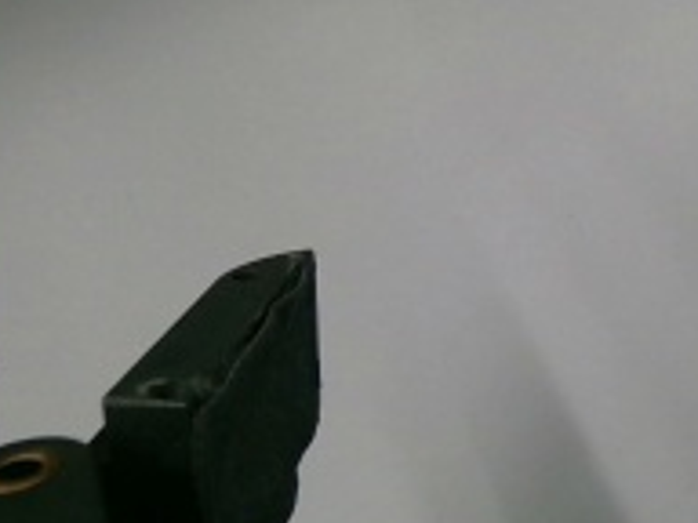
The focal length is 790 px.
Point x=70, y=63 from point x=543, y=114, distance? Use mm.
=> My estimate is 180 millimeters.
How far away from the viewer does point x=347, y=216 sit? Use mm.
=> Maybe 220 millimeters.
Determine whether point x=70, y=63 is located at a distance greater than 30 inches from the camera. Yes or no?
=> No.
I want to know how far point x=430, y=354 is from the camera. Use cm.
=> I'd estimate 18.6 centimeters.
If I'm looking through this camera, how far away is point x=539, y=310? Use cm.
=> It's roughly 18.3 centimeters from the lens.
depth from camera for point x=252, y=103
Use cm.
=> Looks like 26.3 centimeters.
